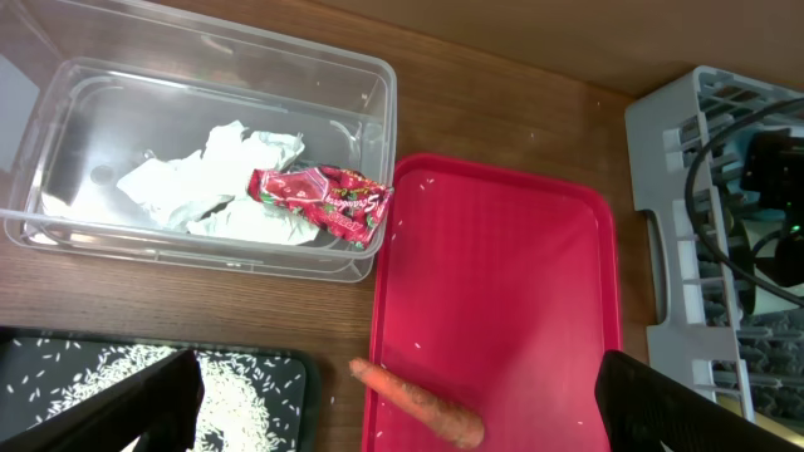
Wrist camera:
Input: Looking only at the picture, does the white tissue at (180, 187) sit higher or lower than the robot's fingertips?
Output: higher
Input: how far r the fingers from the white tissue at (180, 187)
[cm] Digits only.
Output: 33.7
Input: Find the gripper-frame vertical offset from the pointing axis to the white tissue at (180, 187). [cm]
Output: down 5.5
